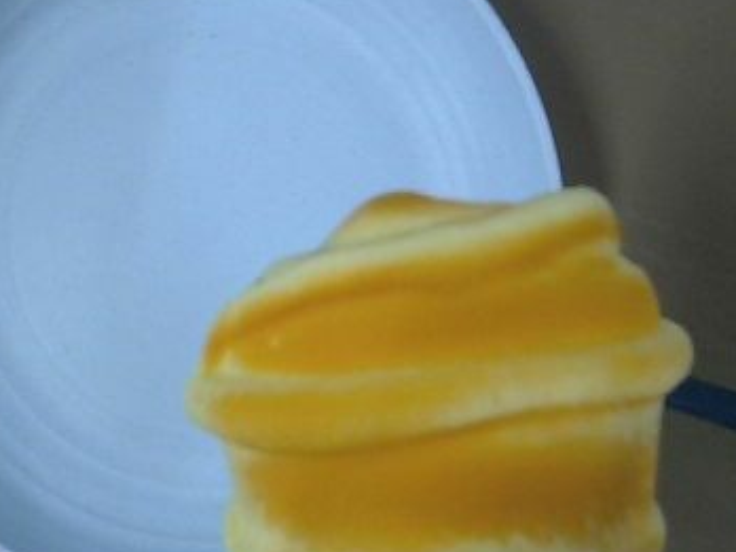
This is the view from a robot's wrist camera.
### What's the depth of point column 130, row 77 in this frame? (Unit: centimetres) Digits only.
28.0

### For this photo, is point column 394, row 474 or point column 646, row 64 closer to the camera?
point column 394, row 474

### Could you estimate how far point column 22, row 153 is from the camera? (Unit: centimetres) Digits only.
28.4

